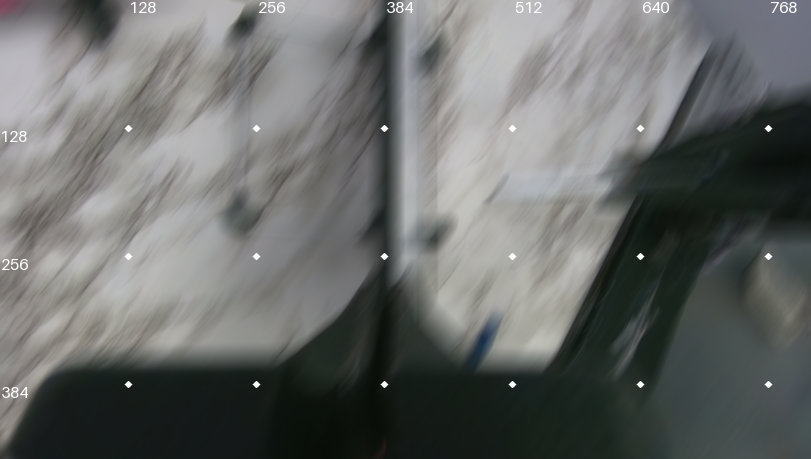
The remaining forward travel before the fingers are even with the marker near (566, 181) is 8.5 cm.
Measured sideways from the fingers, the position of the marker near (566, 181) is 9.3 cm right.
